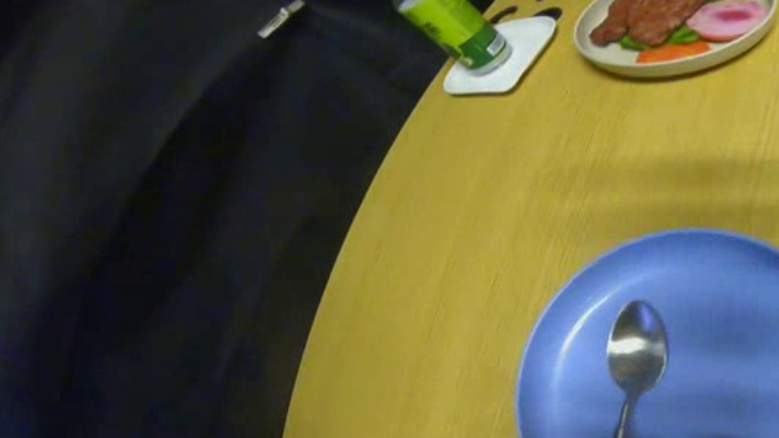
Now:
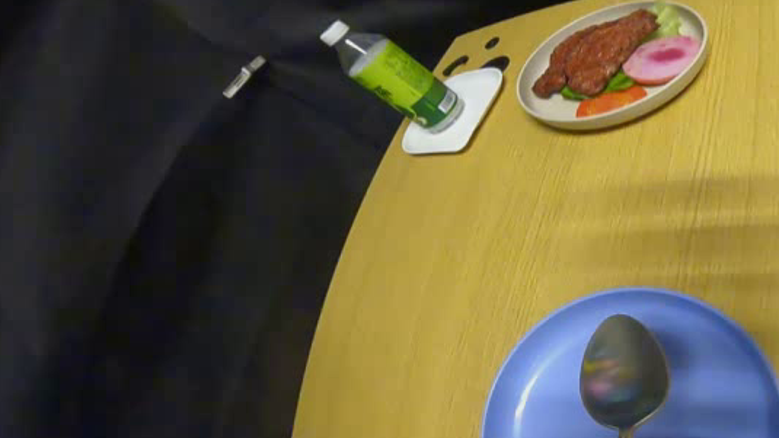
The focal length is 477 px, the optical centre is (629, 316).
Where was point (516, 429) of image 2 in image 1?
[556, 376]
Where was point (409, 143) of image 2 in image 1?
[451, 83]
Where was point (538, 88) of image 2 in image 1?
[595, 35]
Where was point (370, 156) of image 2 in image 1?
[404, 100]
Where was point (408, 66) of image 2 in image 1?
[461, 5]
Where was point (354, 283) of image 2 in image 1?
[379, 223]
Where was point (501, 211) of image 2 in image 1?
[549, 154]
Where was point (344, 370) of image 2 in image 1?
[359, 313]
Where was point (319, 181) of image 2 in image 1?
[346, 127]
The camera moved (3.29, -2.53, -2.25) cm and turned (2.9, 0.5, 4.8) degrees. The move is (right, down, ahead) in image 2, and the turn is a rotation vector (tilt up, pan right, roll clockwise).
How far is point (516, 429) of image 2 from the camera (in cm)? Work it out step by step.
Match in image 1: (556, 376)
Lens distortion: too large to triangulate
Estimated depth ≈ 32.1 cm
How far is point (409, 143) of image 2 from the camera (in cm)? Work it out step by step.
Match in image 1: (451, 83)
Lens distortion: too large to triangulate
Estimated depth ≈ 53.2 cm
